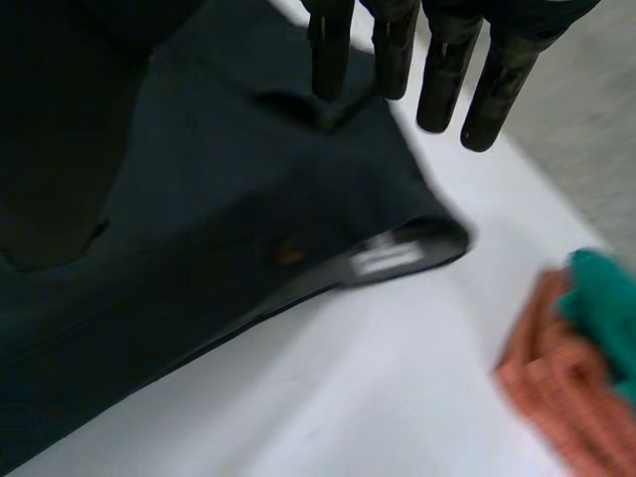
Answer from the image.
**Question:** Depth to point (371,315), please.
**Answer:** approx. 29.3 centimeters

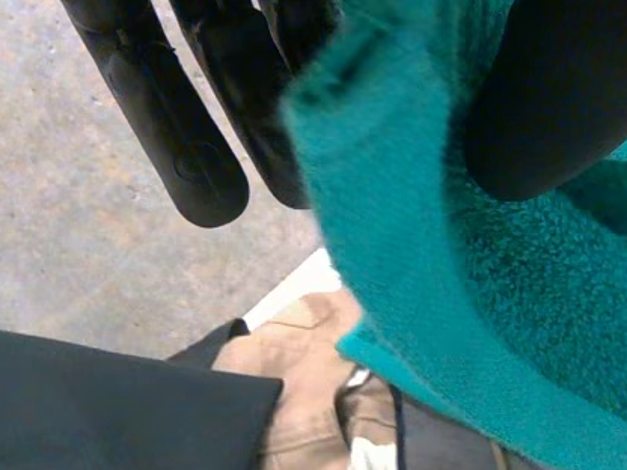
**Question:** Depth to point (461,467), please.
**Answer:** approx. 24.0 centimeters

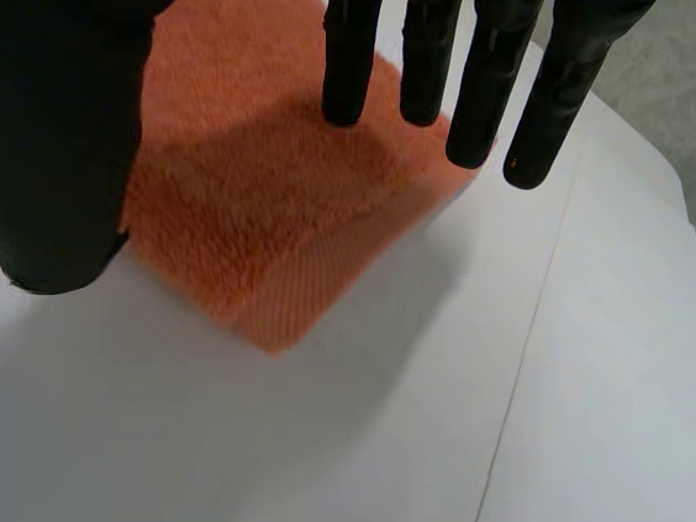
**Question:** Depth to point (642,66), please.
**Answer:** approx. 53.1 centimeters

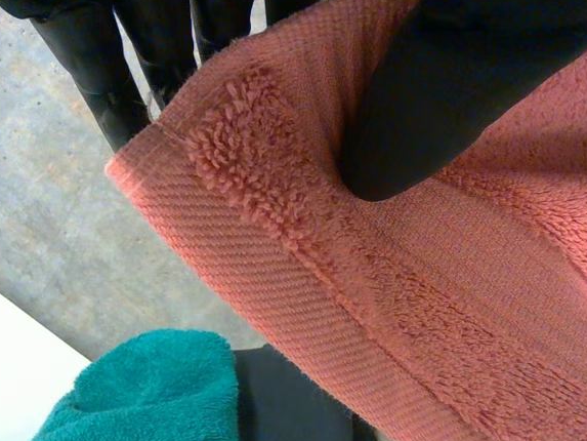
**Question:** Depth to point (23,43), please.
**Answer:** approx. 51.2 centimeters

